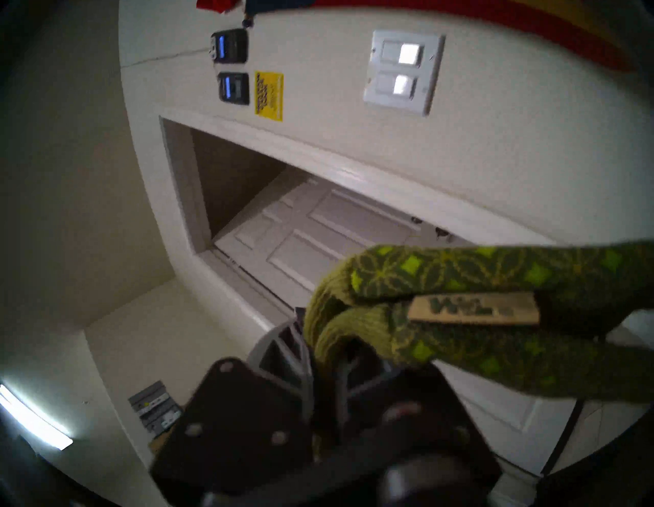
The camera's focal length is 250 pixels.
How far does the camera sit from the spot at (x=171, y=98)?
1) 84 centimetres
2) 54 centimetres
3) 130 centimetres
4) 202 centimetres
1
Give me the depth of the spot at (x=255, y=226).
1) 647 centimetres
2) 310 centimetres
3) 71 centimetres
4) 148 centimetres
4
Which has the larger distance to the camera, the spot at (x=360, y=218) or the spot at (x=306, y=114)?
1) the spot at (x=360, y=218)
2) the spot at (x=306, y=114)
1
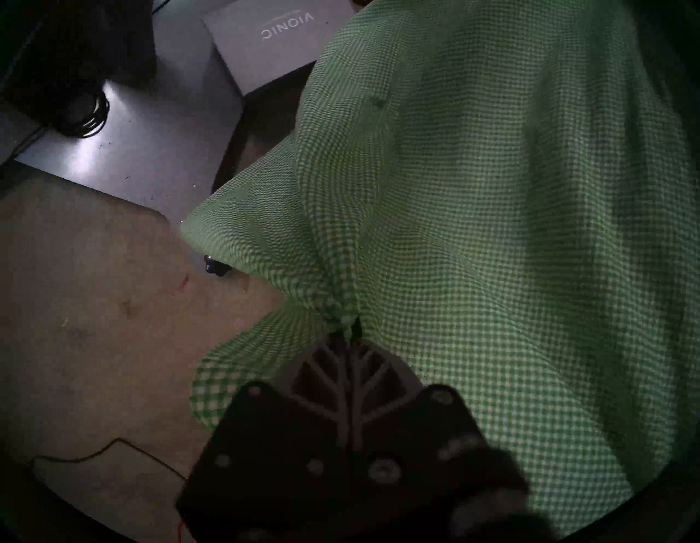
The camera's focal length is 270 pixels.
How far does the camera sit from the spot at (x=259, y=81)?
1) 24 centimetres
2) 48 centimetres
3) 6 centimetres
4) 11 centimetres
2
Give me the depth of the spot at (x=91, y=259).
1) 116 centimetres
2) 54 centimetres
2
Which has the larger distance to the camera, the spot at (x=266, y=31) or the spot at (x=158, y=390)?
1) the spot at (x=158, y=390)
2) the spot at (x=266, y=31)
1
